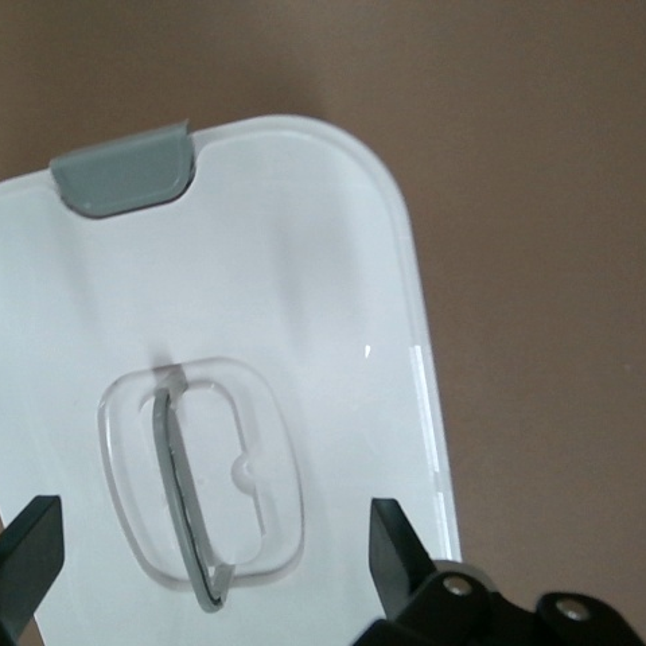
[request] As a diptych made by cutting this image in two, which panel shows the thin grey handle, right or left? Answer in JSON.
[reply] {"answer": "left"}
[request] Plotting raw top-origin pixel (x, y) centers on a standard y-up chart, which point sits nearer the chart's top, the thin grey handle or the grey clip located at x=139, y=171? Answer in JSON.
[reply] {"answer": "the thin grey handle"}
[request] Turn this picture through a half turn: is the grey clip then on the right or left of it? Answer in JSON.
[reply] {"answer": "right"}
[request] Would taping a card over the right half of the image leave the grey clip mostly uncovered? Answer in JSON.
[reply] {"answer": "yes"}
